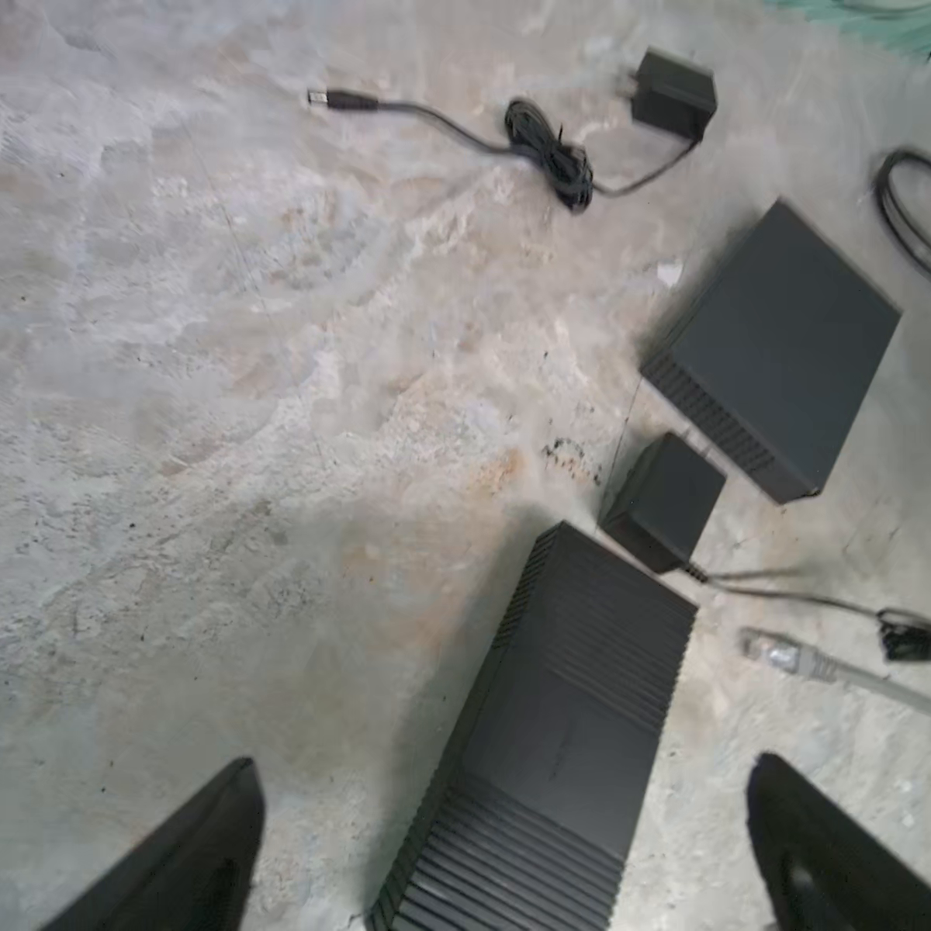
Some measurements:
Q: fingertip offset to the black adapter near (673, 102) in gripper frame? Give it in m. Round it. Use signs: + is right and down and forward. (0.11, -0.14, 0.34)
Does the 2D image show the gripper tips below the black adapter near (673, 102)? yes
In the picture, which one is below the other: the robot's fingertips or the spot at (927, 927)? the spot at (927, 927)
